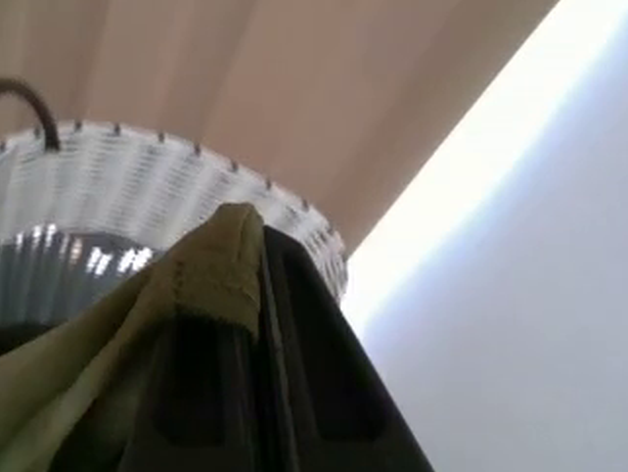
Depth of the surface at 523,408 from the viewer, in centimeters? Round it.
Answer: Depth: 68 cm.
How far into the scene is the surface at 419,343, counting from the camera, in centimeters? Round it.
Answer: 83 cm.
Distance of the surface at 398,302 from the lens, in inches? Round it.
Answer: Around 34 in.
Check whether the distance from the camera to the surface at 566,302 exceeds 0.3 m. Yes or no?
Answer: yes
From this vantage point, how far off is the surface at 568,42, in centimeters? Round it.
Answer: The surface at 568,42 sits about 71 cm away.
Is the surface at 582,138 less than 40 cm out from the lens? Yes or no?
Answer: no
